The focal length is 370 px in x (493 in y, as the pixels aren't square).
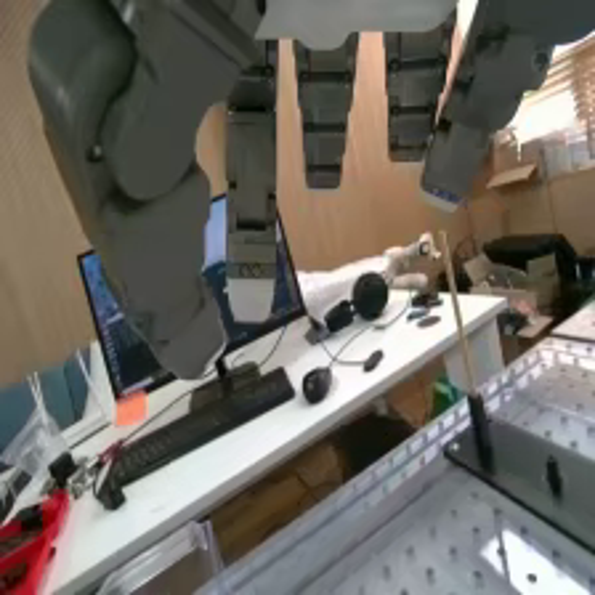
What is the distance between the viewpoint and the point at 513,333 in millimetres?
2091

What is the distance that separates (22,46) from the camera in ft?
7.558

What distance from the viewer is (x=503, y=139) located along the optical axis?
3.133 meters

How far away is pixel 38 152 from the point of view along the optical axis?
2332mm

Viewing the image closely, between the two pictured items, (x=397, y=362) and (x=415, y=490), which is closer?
(x=415, y=490)

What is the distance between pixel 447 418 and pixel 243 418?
0.499 metres

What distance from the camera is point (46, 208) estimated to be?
2357mm

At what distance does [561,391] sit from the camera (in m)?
0.412

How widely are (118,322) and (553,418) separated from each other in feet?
3.161

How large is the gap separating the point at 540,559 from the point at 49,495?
3.274 ft

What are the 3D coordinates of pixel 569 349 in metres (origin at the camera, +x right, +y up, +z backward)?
(0.355, -0.053, -0.478)

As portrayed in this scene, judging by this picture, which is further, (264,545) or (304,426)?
(304,426)

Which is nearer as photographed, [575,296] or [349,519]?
[349,519]

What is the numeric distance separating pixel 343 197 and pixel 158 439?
2270 mm

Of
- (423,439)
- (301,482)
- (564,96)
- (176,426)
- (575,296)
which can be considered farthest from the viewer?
(564,96)

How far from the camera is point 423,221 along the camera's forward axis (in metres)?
3.206

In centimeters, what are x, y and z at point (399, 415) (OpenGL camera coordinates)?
(31.7, -28.9, -117.1)

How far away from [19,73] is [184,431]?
246.5 cm

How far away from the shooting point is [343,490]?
1.350 ft

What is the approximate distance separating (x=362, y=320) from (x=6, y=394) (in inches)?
83.62

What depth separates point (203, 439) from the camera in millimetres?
806

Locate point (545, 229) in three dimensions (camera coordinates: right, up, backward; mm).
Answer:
(1885, 388, -2782)

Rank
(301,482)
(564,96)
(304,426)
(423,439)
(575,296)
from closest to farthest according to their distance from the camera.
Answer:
1. (423,439)
2. (304,426)
3. (301,482)
4. (575,296)
5. (564,96)
